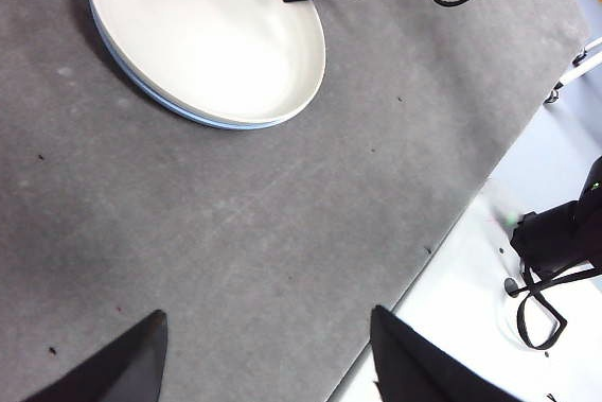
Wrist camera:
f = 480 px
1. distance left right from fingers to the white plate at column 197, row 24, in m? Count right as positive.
-0.062
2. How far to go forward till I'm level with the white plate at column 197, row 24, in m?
0.327
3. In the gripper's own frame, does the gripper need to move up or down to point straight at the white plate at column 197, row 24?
up
